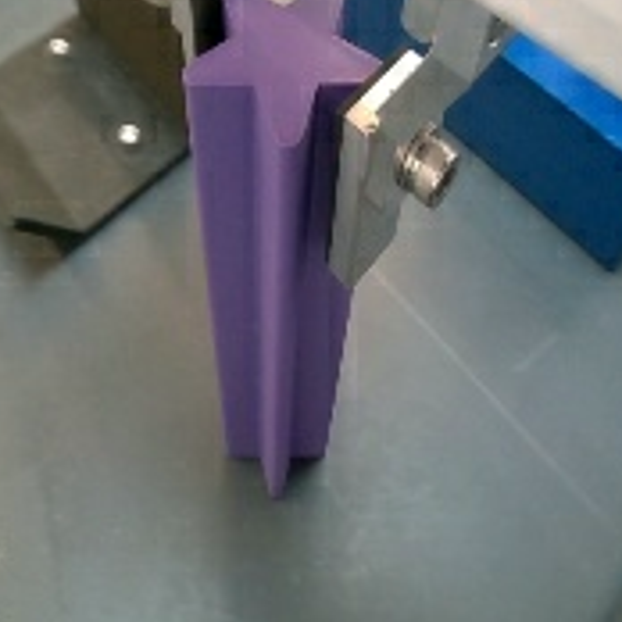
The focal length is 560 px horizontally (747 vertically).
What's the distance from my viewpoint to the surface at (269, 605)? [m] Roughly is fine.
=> The depth is 0.22m.
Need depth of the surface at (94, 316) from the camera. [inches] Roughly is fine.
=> Estimated at 10in.
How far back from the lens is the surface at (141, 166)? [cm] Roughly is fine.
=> It's about 29cm away.
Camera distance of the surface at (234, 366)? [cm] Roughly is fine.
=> Close to 18cm.
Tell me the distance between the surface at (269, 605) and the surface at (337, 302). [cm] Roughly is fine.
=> Around 10cm.
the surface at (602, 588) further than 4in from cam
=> Yes.
